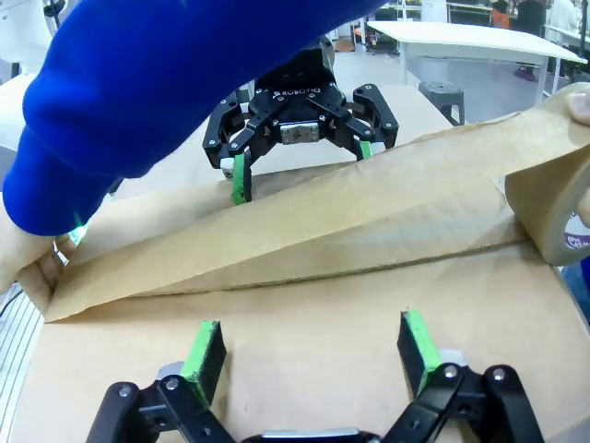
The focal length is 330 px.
[request] How far is the surface at (x=542, y=389) away from the surface at (x=360, y=377)?
[reply] 9.7 centimetres
[request] Tell me if the surface at (x=542, y=389) is beyond 30 centimetres from the camera.
[reply] no
[request] Could you work out the distance between the surface at (x=495, y=58) and the surface at (x=512, y=289)?
[reply] 159.2 centimetres
[request] Judging by depth only, is the surface at (x=360, y=377) nearer to the viewer than the surface at (x=453, y=104)?
[reply] yes
[request] Report the depth value at the surface at (x=374, y=350).
[reply] 15.7 centimetres
